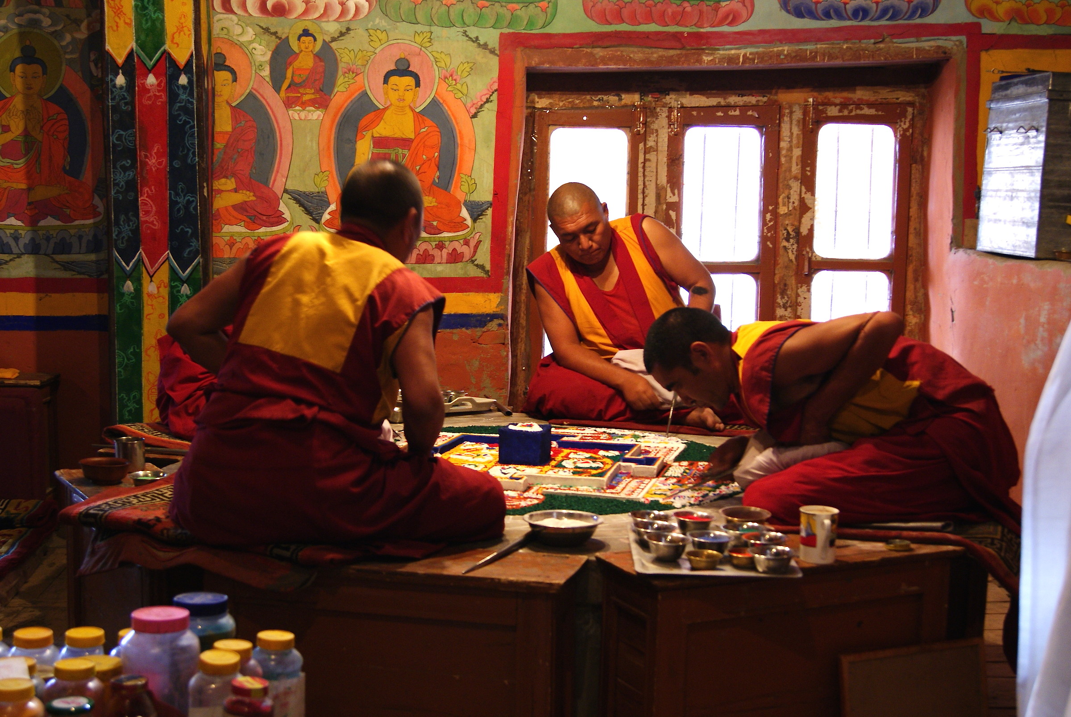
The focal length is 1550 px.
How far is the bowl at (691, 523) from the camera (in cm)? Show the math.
Edges: (677, 522), (714, 516)
Actual size ≈ 7.8 cm
Size in the image = sqrt((714 - 677)^2 + (522 - 516)^2) = 37 px
Distance from the camera = focal length * actual size / size in the image = 1550 * 7.8 / 37 = 326.8 cm
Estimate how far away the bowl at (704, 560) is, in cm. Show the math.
Edges: (686, 556), (722, 556)
Actual size ≈ 6.9 cm
Size in the image = 722 - 686 = 36 px
Distance from the camera = focal length * actual size / size in the image = 1550 * 6.9 / 36 = 297.1 cm
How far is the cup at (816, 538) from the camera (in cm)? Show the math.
Edges: (819, 505), (819, 564)
Actual size ≈ 11.5 cm
Size in the image = 564 - 505 = 59 px
Distance from the camera = focal length * actual size / size in the image = 1550 * 11.5 / 59 = 302.1 cm
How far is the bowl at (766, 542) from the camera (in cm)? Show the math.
Edges: (742, 537), (785, 535)
Actual size ≈ 8.6 cm
Size in the image = sqrt((785 - 742)^2 + (537 - 535)^2) = 43 px
Distance from the camera = focal length * actual size / size in the image = 1550 * 8.6 / 43 = 310.0 cm
